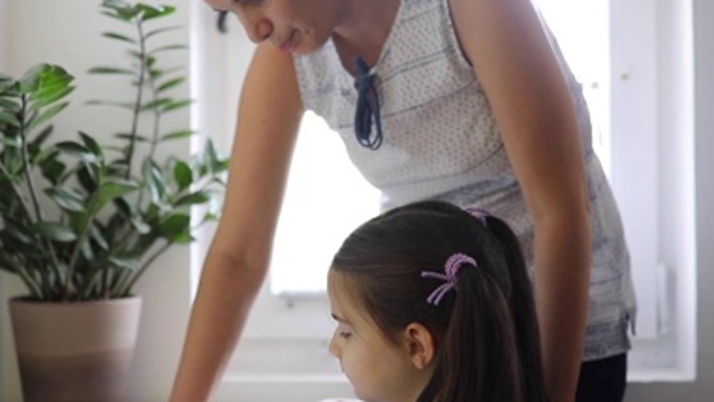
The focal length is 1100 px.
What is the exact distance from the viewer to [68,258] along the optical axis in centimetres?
157

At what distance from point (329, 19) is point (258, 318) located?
0.80 metres

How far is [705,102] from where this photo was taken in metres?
1.65

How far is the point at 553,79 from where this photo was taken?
109 centimetres

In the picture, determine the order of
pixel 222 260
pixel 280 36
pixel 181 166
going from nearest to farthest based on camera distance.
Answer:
pixel 280 36 < pixel 222 260 < pixel 181 166

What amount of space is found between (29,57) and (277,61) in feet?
2.00

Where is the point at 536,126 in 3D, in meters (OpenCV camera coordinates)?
(0.18, -0.07, 1.08)

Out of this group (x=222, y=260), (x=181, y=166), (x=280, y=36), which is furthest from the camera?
(x=181, y=166)

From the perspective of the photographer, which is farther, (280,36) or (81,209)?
(81,209)

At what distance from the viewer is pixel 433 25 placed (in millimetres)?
1159

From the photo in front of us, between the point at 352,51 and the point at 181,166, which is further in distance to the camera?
the point at 181,166

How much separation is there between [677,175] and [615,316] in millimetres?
586

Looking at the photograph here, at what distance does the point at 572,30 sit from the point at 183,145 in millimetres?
662

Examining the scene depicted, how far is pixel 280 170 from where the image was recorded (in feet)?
4.44

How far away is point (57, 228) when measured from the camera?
146cm

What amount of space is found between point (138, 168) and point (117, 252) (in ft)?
0.64

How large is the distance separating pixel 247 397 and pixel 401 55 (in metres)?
0.73

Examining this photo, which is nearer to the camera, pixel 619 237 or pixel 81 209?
pixel 619 237

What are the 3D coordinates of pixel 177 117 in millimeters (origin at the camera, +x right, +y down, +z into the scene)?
(-282, -132, 1728)

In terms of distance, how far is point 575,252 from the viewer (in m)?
1.09

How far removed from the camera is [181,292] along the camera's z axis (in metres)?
1.72

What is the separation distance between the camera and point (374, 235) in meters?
1.06

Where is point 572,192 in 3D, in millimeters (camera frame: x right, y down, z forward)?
(212, -8, 1087)
